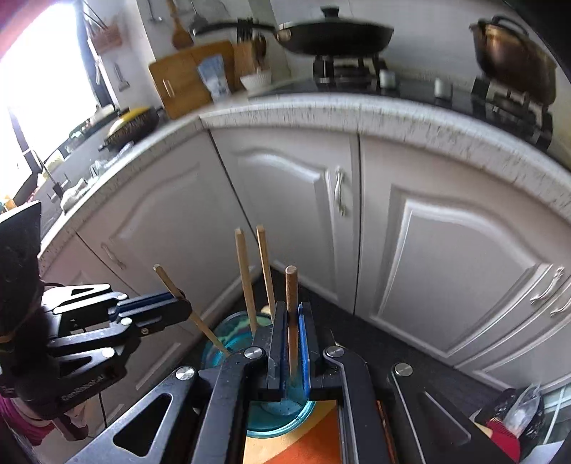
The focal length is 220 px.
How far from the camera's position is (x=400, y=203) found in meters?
0.329

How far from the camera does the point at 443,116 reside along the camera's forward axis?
0.598ft

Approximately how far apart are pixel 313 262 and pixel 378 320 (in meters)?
0.300

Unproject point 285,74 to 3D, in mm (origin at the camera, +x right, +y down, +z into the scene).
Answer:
(-10, -799, 740)

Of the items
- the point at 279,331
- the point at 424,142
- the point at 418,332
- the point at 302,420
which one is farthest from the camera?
the point at 418,332

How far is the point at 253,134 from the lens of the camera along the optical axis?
0.436m

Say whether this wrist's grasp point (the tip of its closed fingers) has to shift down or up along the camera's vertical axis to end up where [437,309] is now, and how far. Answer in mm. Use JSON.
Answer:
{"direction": "down", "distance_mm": 98}

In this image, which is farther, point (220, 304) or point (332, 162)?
point (220, 304)

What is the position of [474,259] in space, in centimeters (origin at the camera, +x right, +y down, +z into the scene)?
(32.1, 1.0, 27.7)

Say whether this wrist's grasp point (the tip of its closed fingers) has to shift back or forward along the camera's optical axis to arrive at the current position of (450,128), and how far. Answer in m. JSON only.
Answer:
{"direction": "forward", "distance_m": 0.039}

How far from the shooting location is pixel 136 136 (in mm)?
583

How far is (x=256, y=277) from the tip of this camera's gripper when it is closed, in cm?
88.5

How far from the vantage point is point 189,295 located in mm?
743

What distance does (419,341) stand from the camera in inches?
23.03

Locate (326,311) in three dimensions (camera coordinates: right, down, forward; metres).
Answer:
(0.153, 0.231, 0.838)

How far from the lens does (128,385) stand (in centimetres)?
62.0

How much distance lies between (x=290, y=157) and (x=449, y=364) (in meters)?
0.828

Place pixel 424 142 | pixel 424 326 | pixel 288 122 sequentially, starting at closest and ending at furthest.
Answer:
pixel 424 142 → pixel 288 122 → pixel 424 326

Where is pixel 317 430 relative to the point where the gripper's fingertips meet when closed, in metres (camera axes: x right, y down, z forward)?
(0.039, 0.204, 0.095)

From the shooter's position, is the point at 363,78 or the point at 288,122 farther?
the point at 363,78

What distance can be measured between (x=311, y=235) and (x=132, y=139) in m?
0.730

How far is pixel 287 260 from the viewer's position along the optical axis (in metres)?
0.847

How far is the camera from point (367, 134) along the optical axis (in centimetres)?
25.9

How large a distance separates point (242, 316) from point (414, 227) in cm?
31.7

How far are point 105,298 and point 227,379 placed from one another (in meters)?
0.135

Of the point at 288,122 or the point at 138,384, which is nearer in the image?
the point at 288,122

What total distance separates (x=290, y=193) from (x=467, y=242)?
1.313 feet
